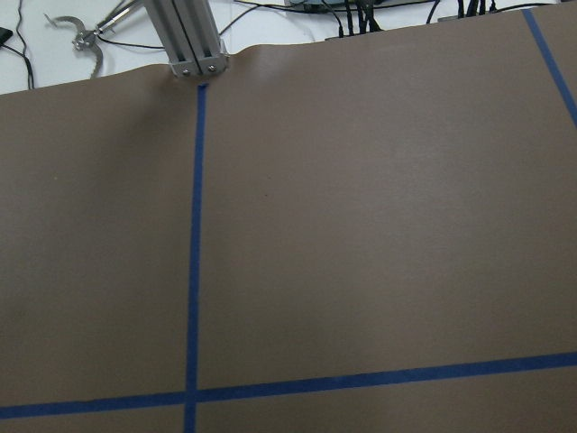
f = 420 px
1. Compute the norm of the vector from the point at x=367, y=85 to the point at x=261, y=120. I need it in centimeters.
Roughly 13.0 centimeters
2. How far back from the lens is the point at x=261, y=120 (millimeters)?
Roughly 479 millimeters
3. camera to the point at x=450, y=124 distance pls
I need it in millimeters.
Roughly 442 millimeters
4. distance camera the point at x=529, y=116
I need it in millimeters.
Roughly 433 millimeters
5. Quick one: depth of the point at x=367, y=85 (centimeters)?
Roughly 48.1 centimeters
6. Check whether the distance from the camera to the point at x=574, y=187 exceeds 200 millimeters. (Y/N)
Y
